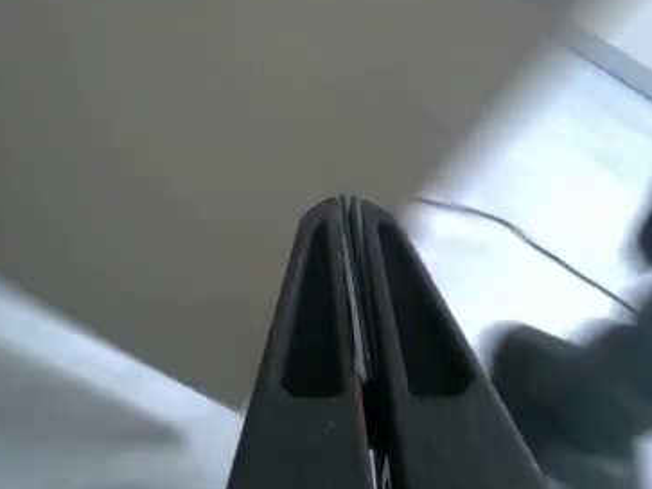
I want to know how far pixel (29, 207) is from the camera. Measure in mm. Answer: Looks like 562 millimeters.
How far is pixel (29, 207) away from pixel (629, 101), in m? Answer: Straight line: 2.416 meters.
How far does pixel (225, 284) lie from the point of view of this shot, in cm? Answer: Looks like 59.6 centimeters.
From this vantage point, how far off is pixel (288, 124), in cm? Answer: Maybe 44.3 centimeters.
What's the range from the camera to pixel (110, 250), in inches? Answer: Roughly 23.1 inches.
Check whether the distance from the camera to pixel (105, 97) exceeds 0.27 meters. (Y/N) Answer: Y.
